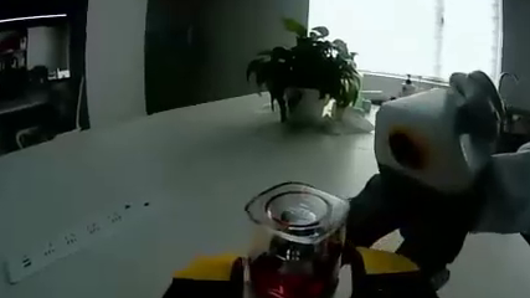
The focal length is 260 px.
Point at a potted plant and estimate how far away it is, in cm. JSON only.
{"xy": [312, 72], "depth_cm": 81.2}
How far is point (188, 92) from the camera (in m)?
3.037
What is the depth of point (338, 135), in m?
0.791
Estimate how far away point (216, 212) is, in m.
0.365
